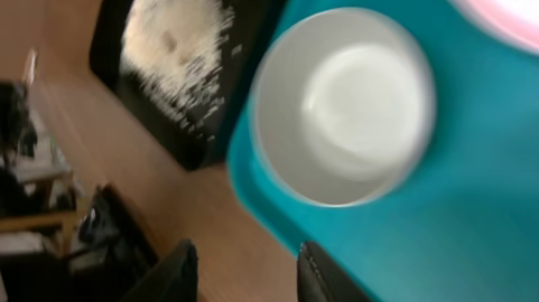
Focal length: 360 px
the white bowl @ <342, 126> measured width (m): 0.116
